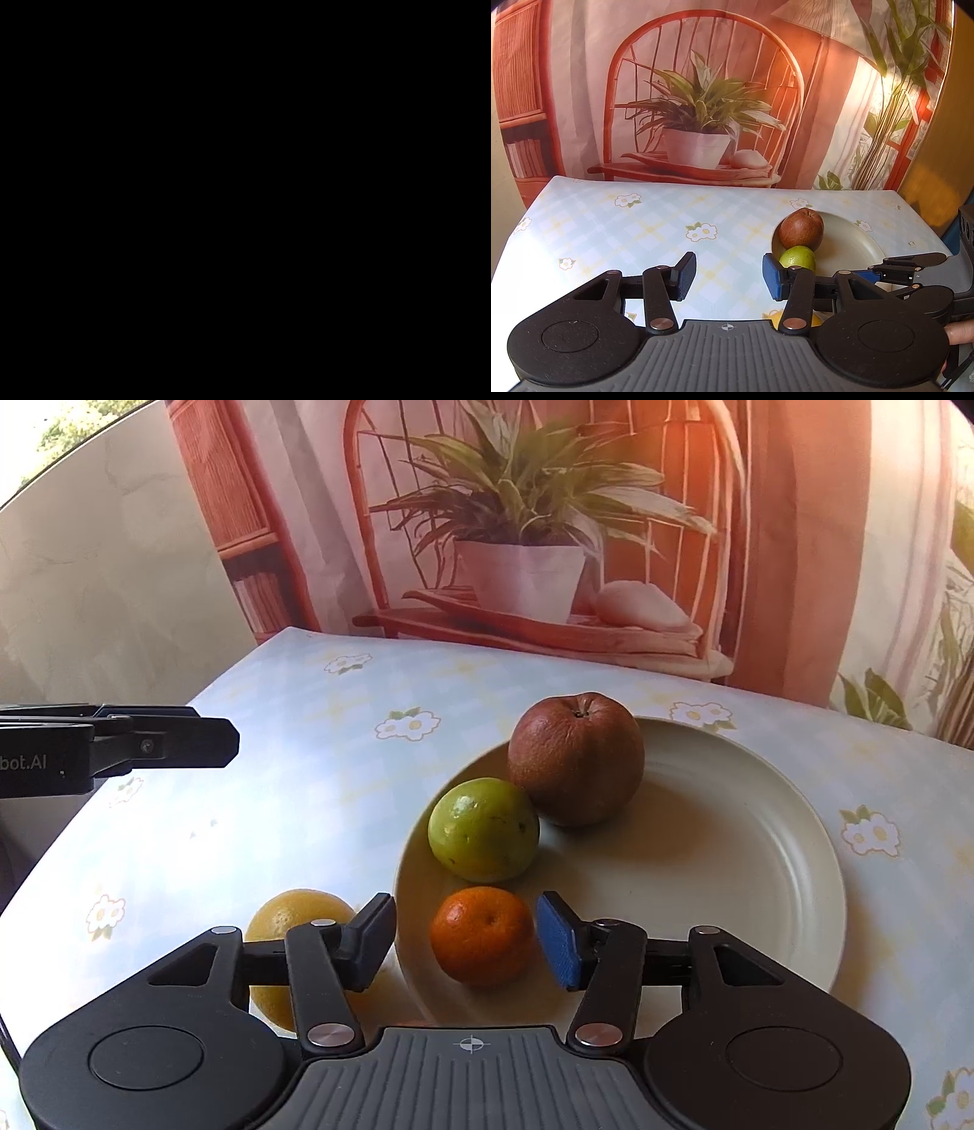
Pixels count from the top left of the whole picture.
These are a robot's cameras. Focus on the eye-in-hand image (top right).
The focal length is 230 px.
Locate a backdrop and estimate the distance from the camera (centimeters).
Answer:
(702, 90), 39.1 centimeters

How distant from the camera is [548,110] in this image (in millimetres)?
335

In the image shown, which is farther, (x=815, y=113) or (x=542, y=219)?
(x=815, y=113)

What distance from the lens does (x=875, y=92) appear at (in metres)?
0.428

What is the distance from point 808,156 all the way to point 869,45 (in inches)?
13.06

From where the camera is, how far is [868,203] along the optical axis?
45.9 cm

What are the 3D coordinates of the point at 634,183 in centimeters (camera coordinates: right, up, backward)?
(-17.4, 3.6, -39.7)

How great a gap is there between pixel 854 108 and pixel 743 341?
1.881 feet

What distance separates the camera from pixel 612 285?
7.8cm

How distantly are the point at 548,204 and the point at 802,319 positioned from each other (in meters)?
0.414

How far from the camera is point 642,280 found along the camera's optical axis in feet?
0.288

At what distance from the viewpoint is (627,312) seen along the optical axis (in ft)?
0.666

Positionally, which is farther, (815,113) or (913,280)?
(815,113)

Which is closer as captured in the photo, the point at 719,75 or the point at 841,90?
the point at 719,75

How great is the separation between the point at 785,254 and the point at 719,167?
0.293m

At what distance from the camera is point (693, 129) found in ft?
1.436

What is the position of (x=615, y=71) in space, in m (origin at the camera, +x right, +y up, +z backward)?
(-0.209, 0.247, -0.333)

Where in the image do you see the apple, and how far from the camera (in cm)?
(801, 228), 27.6 cm

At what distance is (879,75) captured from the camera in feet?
1.296
